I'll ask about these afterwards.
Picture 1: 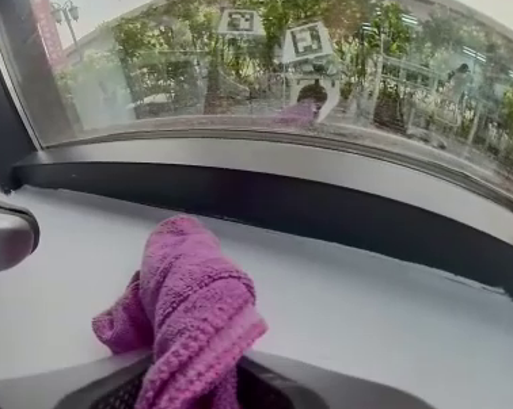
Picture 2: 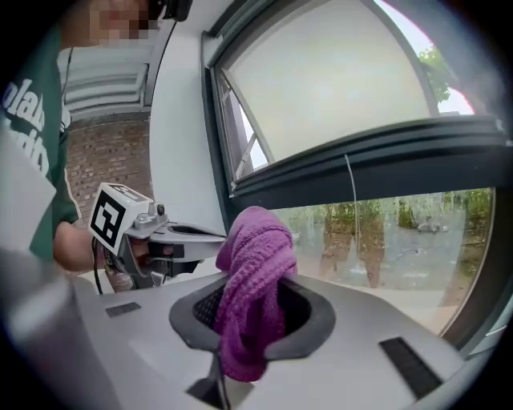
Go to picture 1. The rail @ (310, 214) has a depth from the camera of 15.4 centimeters.
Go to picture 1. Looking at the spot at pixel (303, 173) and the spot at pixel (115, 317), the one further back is the spot at pixel (303, 173).
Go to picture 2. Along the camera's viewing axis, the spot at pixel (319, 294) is 5.7 centimeters out.
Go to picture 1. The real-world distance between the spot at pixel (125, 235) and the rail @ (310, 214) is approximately 16.3 centimeters.
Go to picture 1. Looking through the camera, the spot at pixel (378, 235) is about 14.5 centimeters away.
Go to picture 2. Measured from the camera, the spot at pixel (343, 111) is 27.8 centimeters away.
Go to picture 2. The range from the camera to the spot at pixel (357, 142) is 17.1 centimeters.
